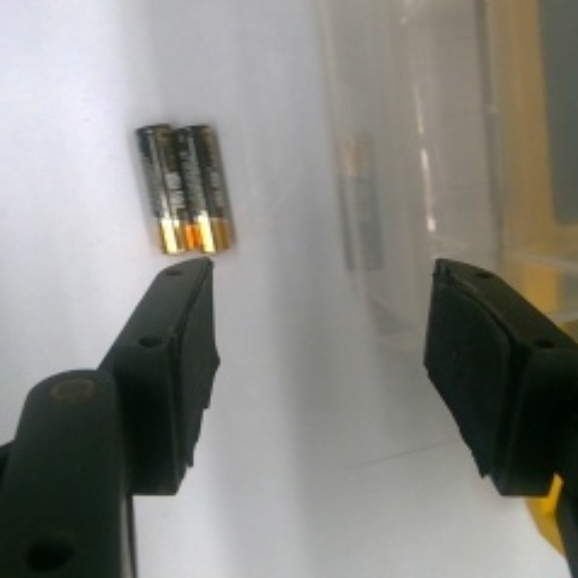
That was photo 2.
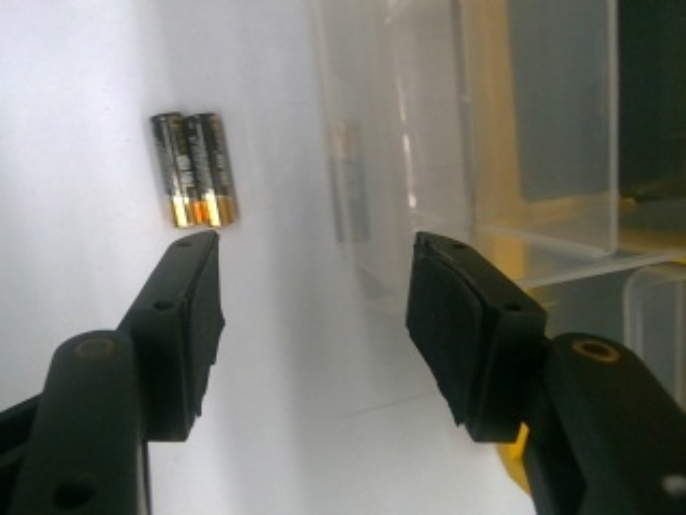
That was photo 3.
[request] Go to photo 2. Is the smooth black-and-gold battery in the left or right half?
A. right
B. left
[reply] B
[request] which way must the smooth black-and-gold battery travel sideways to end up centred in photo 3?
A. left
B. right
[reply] B
